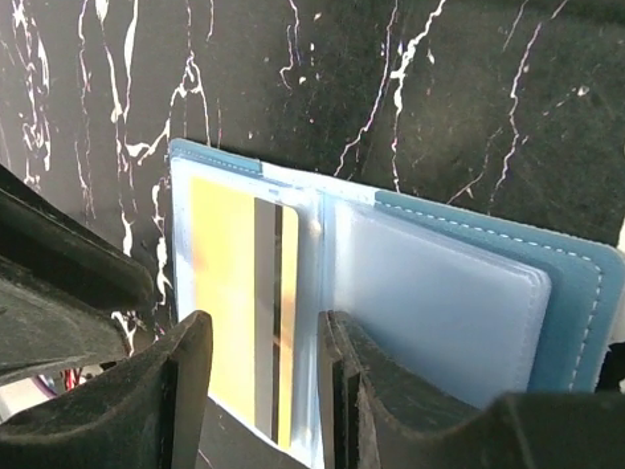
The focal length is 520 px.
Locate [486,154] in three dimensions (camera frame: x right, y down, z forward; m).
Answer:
(0.037, -0.017, 0.112)

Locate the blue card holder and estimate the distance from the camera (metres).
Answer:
(583,296), 0.100 metres

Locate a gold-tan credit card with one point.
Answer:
(223, 296)

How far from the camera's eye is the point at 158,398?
83 millimetres

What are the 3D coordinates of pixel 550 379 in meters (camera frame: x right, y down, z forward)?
(0.049, 0.030, 0.107)

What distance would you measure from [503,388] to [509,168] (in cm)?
4.6

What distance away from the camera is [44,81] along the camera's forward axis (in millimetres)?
289

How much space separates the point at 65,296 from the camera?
0.14 m

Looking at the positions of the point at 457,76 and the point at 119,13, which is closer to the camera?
the point at 457,76

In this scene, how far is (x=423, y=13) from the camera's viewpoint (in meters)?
0.12

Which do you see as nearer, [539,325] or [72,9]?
[539,325]

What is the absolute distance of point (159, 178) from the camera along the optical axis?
0.22m

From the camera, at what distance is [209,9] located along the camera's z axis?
0.17 metres

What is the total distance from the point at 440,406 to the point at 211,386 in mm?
139

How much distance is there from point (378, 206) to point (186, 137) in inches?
3.67

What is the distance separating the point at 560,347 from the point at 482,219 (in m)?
0.03

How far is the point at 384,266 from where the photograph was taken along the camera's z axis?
128 mm

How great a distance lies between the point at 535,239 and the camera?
10.7cm

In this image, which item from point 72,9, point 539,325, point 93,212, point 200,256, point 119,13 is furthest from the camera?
point 93,212
